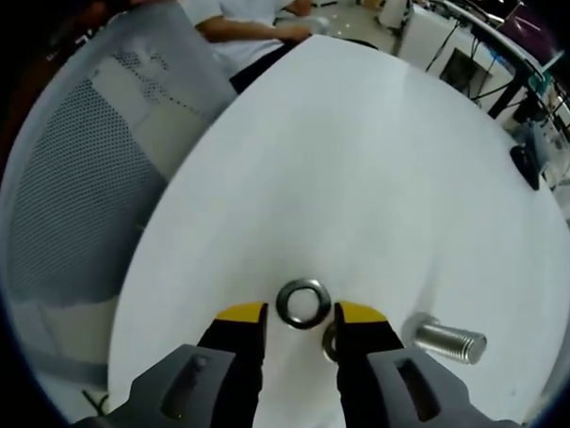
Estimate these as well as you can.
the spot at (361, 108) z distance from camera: 18cm
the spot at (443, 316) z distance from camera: 11cm
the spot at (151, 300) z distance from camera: 13cm
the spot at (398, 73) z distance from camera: 21cm
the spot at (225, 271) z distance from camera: 13cm
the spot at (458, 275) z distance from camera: 12cm
